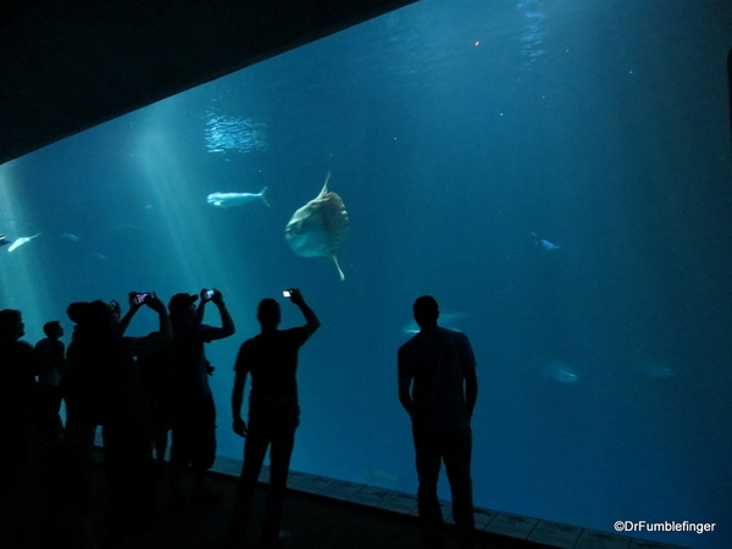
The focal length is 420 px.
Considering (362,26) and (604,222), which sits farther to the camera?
(604,222)

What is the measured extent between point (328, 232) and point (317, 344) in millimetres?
35228

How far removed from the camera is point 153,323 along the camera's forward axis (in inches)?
2388

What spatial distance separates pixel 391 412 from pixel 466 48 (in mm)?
31966

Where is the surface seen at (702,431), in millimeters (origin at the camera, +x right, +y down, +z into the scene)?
(32669, 15237, 40500)

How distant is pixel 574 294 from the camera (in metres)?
64.8

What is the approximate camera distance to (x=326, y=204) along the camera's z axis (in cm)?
1184

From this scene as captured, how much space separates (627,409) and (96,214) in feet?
196

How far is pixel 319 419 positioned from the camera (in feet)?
132

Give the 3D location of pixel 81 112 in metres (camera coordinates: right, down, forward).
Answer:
(-2.94, -1.67, 4.30)

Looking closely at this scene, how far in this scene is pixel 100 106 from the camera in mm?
4215

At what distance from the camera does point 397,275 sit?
62.8 metres

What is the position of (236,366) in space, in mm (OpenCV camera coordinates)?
(-1053, 746, 3377)

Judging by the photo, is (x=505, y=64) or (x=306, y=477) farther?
(x=505, y=64)

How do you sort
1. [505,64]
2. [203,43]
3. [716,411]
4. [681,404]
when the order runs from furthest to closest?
[681,404]
[716,411]
[505,64]
[203,43]

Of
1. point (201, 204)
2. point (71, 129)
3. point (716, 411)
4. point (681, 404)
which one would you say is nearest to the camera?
point (71, 129)

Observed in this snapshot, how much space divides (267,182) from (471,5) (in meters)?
31.1

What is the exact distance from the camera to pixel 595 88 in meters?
34.1

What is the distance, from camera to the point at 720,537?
2134cm

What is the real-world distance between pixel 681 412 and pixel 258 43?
57.3 metres

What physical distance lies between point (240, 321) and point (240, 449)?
36431 mm

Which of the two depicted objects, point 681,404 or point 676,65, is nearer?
point 676,65

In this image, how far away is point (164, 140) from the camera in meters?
25.7
